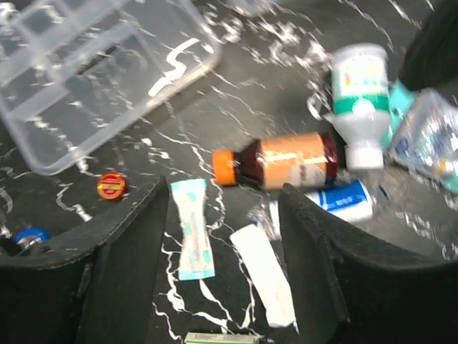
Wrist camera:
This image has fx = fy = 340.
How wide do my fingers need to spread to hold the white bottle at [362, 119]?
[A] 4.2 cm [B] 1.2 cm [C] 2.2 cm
A
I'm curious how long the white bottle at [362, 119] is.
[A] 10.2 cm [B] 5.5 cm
A
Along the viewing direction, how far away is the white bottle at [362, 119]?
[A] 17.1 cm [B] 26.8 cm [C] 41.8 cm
B
